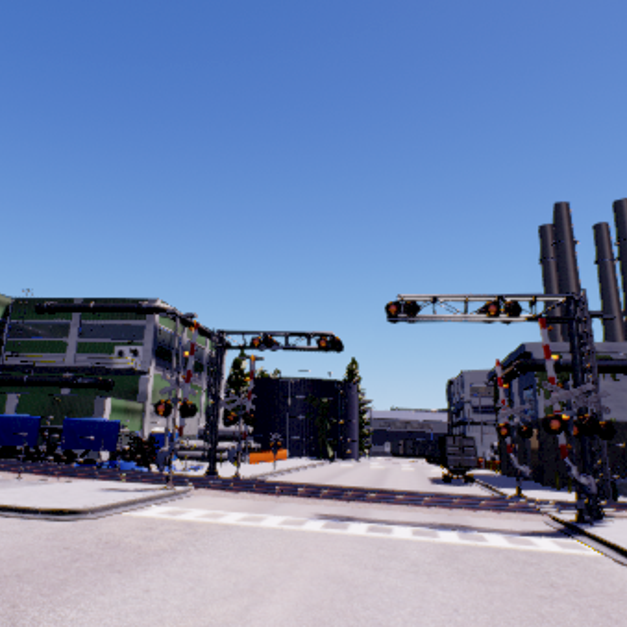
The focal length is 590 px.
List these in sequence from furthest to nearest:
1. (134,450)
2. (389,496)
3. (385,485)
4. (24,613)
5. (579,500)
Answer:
(134,450)
(385,485)
(389,496)
(579,500)
(24,613)

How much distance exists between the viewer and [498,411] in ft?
221

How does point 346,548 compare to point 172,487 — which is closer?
point 346,548

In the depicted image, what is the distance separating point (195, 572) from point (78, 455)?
3852 centimetres

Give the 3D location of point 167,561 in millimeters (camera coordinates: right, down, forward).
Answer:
(-3206, 5235, 13029)

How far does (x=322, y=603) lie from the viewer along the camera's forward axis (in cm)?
1057

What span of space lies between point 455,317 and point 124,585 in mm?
18984

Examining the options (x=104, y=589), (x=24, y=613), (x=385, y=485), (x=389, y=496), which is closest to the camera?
(x=24, y=613)

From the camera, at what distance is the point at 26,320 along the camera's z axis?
192 ft

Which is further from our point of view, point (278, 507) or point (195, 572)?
point (278, 507)

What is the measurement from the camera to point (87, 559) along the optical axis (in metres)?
12.6

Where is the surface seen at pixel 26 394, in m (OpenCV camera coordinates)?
(-24.05, 6.66, 48.19)

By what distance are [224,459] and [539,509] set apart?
37.8 m

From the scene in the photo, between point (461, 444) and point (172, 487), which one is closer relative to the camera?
point (172, 487)

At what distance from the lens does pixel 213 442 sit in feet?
120

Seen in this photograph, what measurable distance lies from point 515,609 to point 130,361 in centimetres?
4955

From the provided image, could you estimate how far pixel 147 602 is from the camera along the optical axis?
9.85 metres

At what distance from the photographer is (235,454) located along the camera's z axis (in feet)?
123

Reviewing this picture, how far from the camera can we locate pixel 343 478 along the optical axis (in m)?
48.2

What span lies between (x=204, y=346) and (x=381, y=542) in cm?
5656

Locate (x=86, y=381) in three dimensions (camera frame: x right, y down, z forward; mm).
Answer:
(-21137, 6145, 53582)

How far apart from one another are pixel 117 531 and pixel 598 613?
37.5ft

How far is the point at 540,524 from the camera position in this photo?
24606 mm
